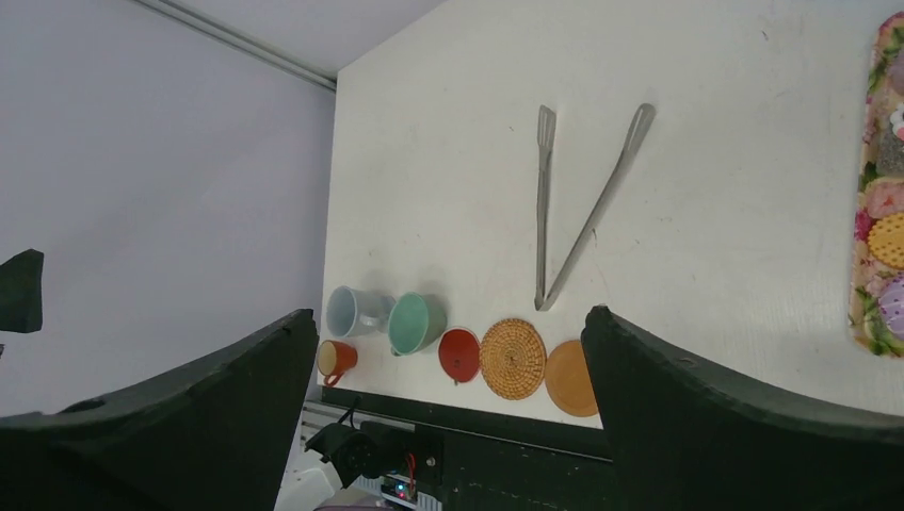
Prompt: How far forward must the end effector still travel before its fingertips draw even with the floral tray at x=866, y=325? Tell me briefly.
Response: 4.7 in from the fingertips.

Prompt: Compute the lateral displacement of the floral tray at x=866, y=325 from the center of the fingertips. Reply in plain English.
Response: 13.6 in to the right to line up with the floral tray at x=866, y=325.

